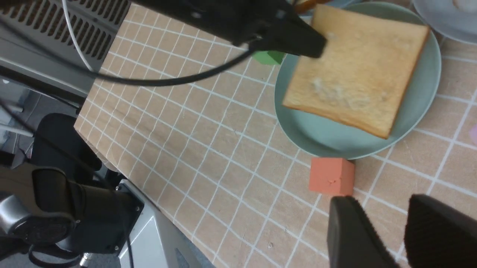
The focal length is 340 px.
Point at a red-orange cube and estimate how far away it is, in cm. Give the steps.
Pixel: (332, 173)
Edge pixels: (310, 174), (353, 178)
Size in pixels = √((353 − 310)² + (178 − 174)²) = 43 px
Real size ≈ 4.6 cm
Depth = focal length × real size / size in pixels = 340 × 4.6 / 43 = 36.4 cm
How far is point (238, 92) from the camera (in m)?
0.517
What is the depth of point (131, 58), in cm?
75.5
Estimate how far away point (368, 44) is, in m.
0.354
